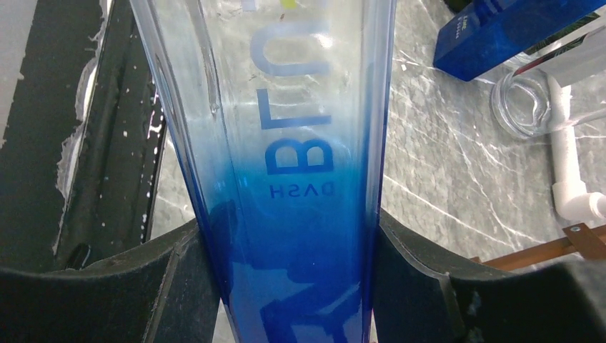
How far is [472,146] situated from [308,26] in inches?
15.23

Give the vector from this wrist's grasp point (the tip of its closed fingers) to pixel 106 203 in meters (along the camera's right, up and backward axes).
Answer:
(-0.169, -0.010, -0.116)

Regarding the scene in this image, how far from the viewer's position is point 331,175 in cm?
8.4

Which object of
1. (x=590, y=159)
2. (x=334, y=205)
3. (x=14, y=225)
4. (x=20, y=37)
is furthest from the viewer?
(x=590, y=159)

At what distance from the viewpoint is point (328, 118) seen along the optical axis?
3.02 inches

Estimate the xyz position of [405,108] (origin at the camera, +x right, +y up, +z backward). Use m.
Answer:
(0.117, 0.075, -0.374)

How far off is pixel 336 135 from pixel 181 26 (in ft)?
0.14

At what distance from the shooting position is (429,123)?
38.0 centimetres

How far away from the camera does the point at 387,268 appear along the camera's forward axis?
9.3 cm

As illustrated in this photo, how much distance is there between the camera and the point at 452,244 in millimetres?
360

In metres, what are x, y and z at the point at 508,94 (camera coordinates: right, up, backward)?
(0.267, 0.101, -0.411)

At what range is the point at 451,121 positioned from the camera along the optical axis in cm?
39.1

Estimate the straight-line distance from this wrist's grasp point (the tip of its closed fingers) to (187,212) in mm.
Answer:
172

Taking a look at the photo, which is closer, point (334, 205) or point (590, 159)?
point (334, 205)

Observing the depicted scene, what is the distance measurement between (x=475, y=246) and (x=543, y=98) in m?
0.23

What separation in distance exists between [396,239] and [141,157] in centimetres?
25.9

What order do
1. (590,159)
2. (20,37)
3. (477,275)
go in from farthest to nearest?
(590,159)
(20,37)
(477,275)

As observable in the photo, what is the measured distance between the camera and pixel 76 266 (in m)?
0.25

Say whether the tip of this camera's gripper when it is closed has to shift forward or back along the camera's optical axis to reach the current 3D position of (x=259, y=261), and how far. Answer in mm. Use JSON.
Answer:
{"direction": "back", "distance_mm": 52}

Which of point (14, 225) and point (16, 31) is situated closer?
point (14, 225)

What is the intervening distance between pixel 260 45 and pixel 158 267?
5.8 cm

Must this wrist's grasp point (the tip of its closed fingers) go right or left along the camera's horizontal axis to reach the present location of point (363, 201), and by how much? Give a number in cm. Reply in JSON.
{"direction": "right", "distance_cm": 2.2}

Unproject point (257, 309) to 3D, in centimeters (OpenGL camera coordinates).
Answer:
(-1.8, -4.8, -10.7)

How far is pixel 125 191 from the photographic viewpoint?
27.1cm

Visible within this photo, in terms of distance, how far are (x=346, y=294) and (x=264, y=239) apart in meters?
0.04

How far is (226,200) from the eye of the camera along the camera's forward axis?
8.7 cm

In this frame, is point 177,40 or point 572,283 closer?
point 572,283
